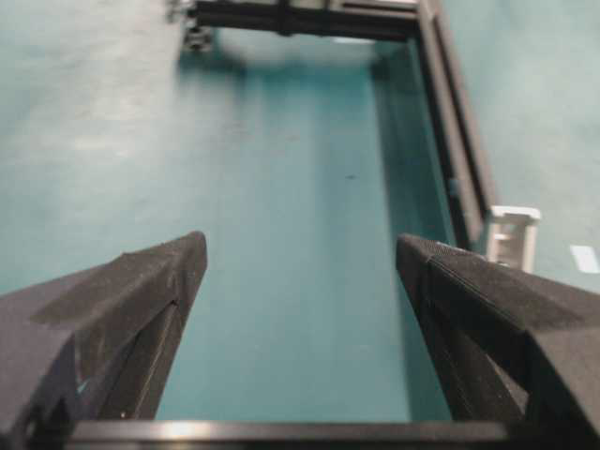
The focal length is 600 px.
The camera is 9.5 inches above the tabletop.
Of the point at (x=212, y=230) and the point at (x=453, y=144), the point at (x=453, y=144) is higher.
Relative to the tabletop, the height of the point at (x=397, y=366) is 0.0 inches.
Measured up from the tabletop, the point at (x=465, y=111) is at 1.4 inches.
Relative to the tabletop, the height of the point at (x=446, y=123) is 1.3 inches.
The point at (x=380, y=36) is 0.7 inches above the tabletop.
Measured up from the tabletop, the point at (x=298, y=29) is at 0.9 inches.
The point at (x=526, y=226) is 2.3 inches above the tabletop.
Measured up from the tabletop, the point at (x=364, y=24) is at 1.1 inches.
